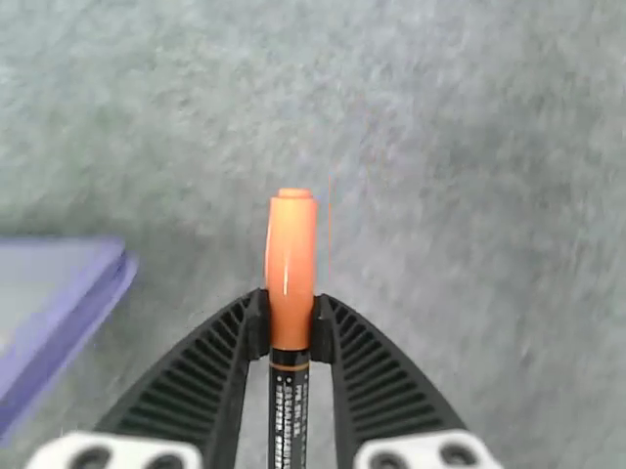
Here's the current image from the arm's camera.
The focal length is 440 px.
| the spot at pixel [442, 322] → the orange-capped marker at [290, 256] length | 0.17 metres |
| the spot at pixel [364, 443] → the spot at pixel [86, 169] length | 0.25 metres |
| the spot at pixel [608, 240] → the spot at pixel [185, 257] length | 0.26 metres |
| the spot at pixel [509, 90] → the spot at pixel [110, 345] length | 0.29 metres |
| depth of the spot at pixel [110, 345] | 0.27 metres |
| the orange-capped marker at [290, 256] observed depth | 0.12 metres |
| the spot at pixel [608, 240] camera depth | 0.27 metres |
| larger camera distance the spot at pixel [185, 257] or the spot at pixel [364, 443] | the spot at pixel [185, 257] |
